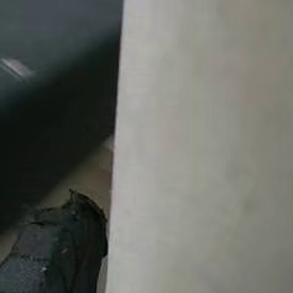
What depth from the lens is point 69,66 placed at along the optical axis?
251 millimetres

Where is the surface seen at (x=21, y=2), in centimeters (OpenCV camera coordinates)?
(-6.6, -7.6, 27.2)

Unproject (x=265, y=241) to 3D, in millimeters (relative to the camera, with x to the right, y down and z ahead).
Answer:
(12, 10, 51)

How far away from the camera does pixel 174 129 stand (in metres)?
0.054

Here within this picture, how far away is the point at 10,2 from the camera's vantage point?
0.269 meters

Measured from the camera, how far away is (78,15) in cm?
27.8

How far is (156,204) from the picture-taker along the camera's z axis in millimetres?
56

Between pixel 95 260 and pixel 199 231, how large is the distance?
0.123 feet

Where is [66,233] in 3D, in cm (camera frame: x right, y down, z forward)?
(-1.3, 1.4, 7.9)

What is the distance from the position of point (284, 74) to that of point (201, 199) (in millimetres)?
15

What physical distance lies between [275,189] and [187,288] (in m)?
0.015

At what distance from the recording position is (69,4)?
28.4cm

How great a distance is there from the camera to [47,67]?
24.3 cm

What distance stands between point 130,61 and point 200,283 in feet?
0.087

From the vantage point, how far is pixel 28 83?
233mm

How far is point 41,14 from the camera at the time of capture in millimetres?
270
